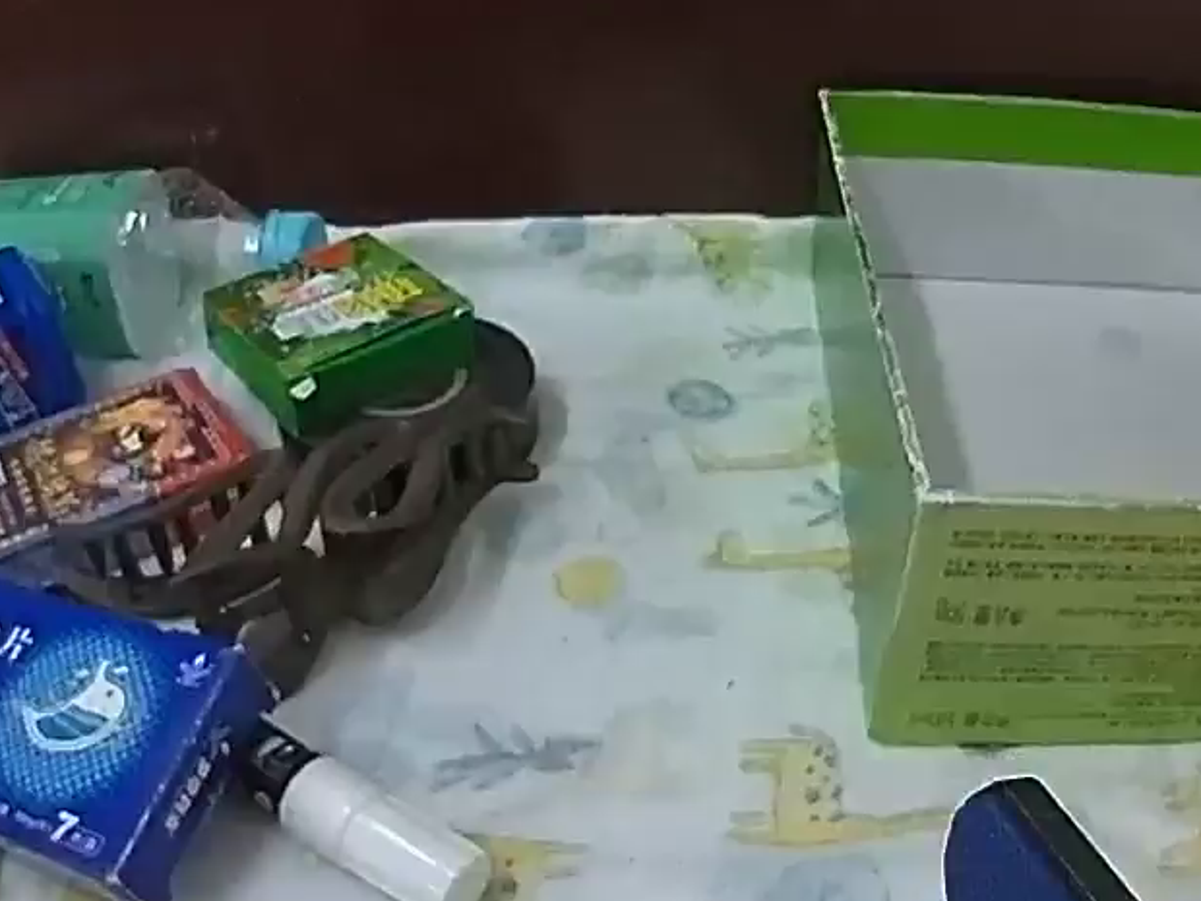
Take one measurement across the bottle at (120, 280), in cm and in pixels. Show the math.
Actual size ≈ 6.0 cm
Opposite edges: (113, 171), (125, 356)
Size in the image = √((125 − 113)² + (356 − 171)²) = 185 px
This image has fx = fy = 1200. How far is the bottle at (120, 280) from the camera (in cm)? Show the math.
Depth = focal length × actual size / size in the image = 1200 × 6.0 / 185 = 38.9 cm
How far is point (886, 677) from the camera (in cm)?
22.2
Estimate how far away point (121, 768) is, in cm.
21.2
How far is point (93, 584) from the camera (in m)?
0.282
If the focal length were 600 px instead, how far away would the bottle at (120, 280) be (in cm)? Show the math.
Depth = focal length × actual size / size in the image = 600 × 6.0 / 185 = 19.5 cm
